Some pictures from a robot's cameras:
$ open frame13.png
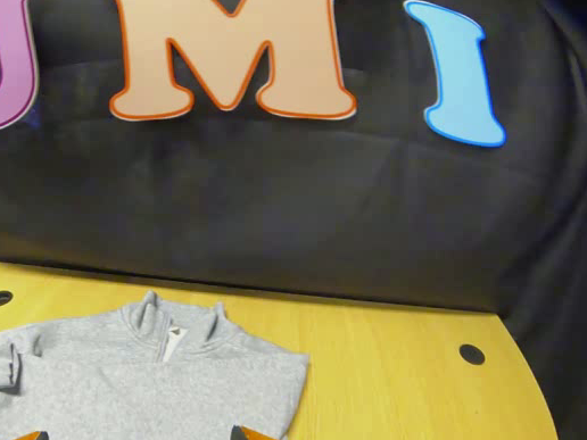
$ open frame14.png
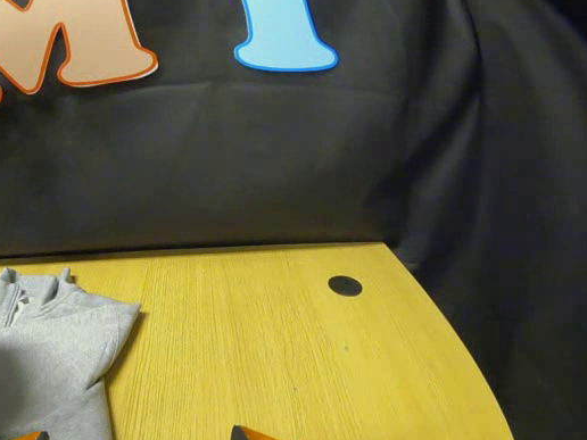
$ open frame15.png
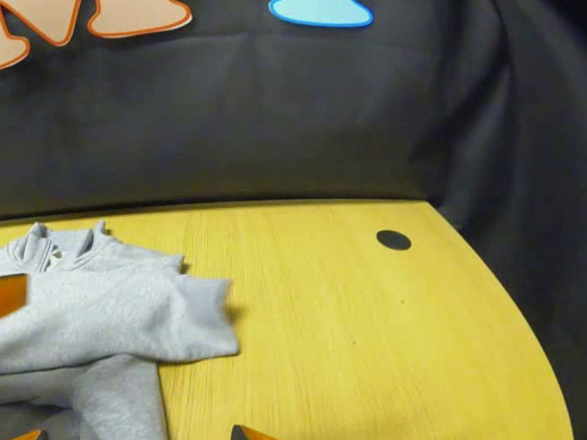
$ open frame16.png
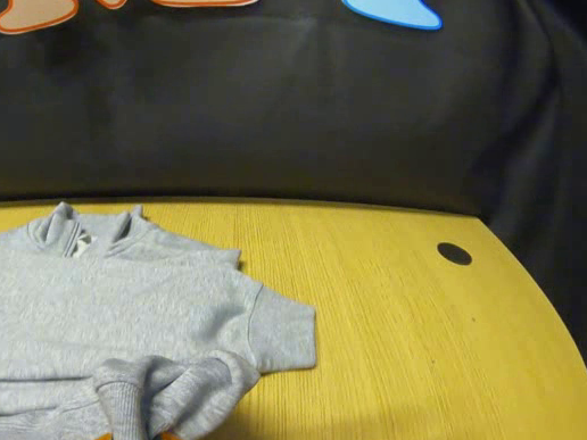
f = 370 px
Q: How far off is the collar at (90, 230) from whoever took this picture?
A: 40.7 centimeters.
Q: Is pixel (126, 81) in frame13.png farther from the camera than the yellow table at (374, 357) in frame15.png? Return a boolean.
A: True
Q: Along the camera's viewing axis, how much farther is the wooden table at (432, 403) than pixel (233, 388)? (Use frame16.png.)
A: 10.4 centimeters.
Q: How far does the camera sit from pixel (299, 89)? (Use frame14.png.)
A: 53.8 centimeters.
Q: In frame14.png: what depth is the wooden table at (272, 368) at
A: 37.0 centimeters.
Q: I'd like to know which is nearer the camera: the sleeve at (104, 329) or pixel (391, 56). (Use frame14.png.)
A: The sleeve at (104, 329).
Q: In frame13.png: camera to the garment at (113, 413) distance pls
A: 31.0 centimeters.
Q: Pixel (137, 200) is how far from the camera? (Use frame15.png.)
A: 54.8 centimeters.
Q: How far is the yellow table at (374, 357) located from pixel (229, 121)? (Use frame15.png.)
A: 39.9 centimeters.
